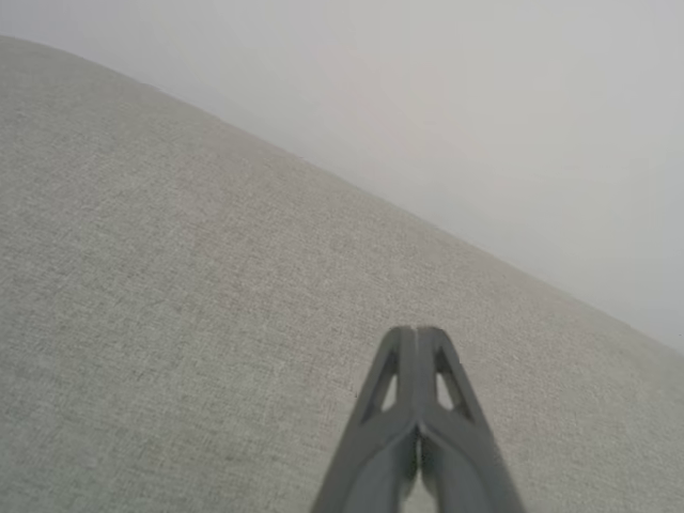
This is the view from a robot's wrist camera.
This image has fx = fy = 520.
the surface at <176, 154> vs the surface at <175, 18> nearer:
the surface at <176, 154>
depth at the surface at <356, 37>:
57.8 centimeters
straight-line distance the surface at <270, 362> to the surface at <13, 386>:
9.7 centimeters
